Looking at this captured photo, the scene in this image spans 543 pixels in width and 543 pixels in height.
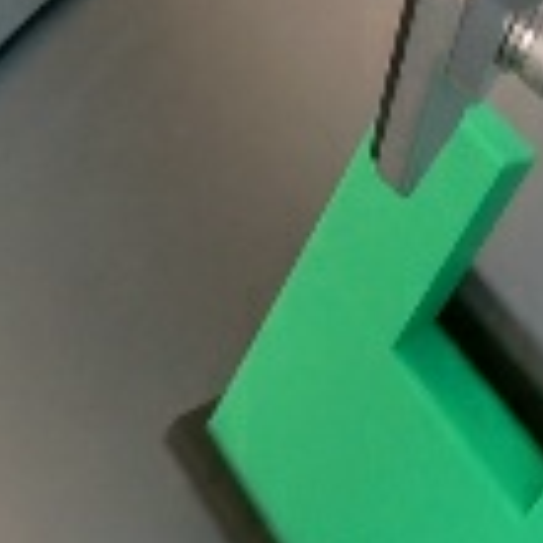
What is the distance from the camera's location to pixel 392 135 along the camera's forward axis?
0.444 ft

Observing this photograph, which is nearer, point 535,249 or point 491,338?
point 491,338

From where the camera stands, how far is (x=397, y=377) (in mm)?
199

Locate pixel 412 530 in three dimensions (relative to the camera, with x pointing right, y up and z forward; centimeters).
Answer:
(3.4, -4.7, 20.2)

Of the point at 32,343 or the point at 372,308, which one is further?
the point at 32,343

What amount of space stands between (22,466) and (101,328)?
0.144 ft

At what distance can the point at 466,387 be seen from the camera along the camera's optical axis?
0.211 metres

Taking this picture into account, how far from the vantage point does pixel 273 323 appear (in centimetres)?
21.7

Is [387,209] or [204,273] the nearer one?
[387,209]

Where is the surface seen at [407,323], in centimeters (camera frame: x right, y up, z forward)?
(3.3, -0.9, 19.7)

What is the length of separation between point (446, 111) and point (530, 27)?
0.020 m

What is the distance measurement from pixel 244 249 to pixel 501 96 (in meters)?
0.104

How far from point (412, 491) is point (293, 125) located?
125 mm

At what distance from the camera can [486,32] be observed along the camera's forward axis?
0.373 ft

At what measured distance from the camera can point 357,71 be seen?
29.6 centimetres

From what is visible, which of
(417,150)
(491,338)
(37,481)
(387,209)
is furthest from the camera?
(37,481)

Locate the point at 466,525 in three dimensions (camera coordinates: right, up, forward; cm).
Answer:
(4.5, -4.4, 19.4)

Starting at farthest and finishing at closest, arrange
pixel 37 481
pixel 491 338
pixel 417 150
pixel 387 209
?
pixel 37 481 > pixel 491 338 > pixel 387 209 > pixel 417 150

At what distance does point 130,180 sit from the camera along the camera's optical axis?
11.42 inches

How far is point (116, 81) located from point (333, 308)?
0.458ft

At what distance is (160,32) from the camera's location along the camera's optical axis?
0.307m

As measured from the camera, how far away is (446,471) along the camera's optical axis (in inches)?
7.68

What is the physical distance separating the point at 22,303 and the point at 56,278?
0.047 ft
